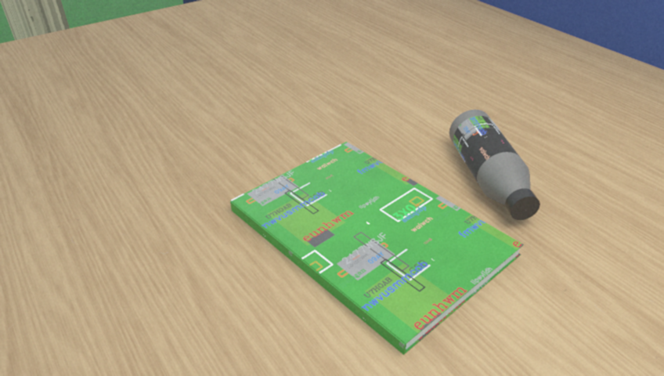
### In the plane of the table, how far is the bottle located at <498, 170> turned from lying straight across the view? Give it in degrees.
Roughly 81°

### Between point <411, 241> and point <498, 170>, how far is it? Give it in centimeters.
Roughly 12.1 cm

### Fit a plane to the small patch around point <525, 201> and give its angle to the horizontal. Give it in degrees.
Roughly 89°

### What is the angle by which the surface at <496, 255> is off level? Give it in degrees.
Roughly 0°

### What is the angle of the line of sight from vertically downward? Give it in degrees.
Roughly 52°

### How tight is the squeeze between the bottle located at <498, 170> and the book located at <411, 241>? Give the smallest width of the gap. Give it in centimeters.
Roughly 2.2 cm

